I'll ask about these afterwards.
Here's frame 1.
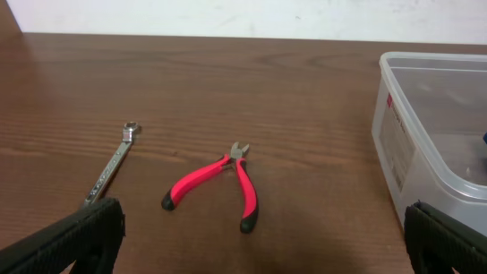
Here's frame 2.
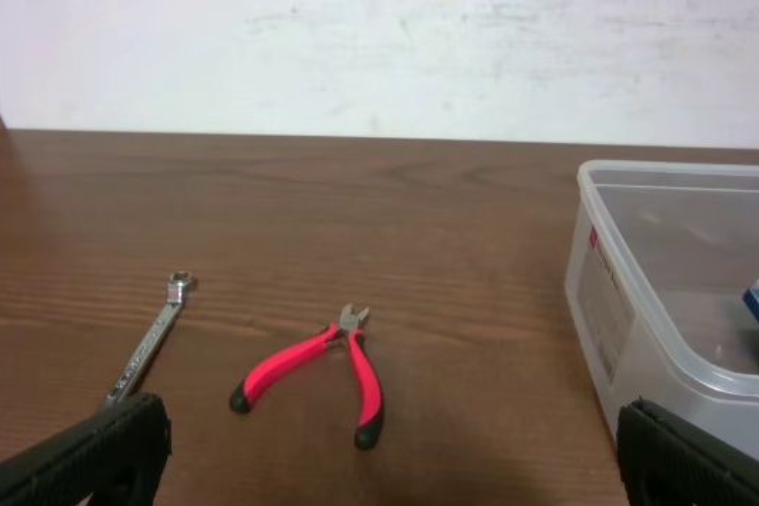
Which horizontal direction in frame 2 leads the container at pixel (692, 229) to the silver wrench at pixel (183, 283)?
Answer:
left
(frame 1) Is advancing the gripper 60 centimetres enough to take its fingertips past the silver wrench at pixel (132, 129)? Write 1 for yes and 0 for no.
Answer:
1
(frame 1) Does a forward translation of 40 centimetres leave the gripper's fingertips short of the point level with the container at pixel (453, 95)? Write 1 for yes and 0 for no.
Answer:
0
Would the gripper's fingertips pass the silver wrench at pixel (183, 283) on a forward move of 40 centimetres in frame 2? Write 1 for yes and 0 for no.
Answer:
1
